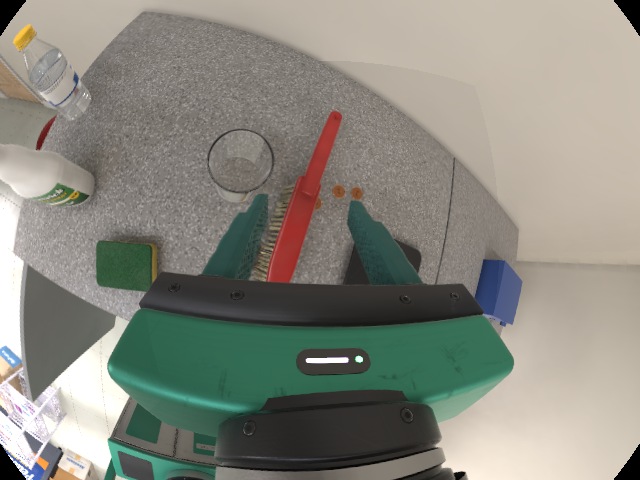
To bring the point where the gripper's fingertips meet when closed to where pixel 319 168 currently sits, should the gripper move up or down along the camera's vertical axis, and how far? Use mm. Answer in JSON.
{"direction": "up", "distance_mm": 69}

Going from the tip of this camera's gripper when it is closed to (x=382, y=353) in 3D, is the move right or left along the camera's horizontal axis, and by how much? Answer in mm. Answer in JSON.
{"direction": "right", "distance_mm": 27}

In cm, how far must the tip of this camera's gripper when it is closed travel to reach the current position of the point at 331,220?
18.0

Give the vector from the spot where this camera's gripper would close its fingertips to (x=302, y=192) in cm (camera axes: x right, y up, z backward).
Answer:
(-1.3, 3.4, -9.0)

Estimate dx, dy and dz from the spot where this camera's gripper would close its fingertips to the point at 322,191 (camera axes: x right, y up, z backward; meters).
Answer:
(0.015, 0.053, -0.172)

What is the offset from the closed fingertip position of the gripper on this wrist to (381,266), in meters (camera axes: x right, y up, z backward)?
(0.044, -0.043, 0.084)

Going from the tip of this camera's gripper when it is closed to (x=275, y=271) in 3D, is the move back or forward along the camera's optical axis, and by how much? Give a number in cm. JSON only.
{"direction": "forward", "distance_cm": 7.9}

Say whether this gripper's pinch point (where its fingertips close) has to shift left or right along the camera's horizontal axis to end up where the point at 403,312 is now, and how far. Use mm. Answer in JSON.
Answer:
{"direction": "right", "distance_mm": 39}

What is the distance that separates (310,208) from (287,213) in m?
0.032

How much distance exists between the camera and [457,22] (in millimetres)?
192

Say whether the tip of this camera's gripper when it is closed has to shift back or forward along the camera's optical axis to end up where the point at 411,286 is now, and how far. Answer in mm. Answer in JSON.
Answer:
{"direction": "back", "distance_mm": 122}

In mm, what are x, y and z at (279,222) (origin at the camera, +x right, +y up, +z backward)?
(-63, 27, -349)

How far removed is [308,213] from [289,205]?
27 mm

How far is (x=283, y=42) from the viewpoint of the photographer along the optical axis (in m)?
0.344

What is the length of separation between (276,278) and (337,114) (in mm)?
254

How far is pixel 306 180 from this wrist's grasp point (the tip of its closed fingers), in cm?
10.4

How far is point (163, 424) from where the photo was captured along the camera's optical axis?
0.428m

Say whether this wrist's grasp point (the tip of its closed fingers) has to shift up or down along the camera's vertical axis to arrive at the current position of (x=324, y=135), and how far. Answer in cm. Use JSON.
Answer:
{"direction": "up", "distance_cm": 12.0}

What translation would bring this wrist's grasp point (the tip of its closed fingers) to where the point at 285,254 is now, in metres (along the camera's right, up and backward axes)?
(-0.034, -0.047, -0.084)

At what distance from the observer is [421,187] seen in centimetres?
47.5
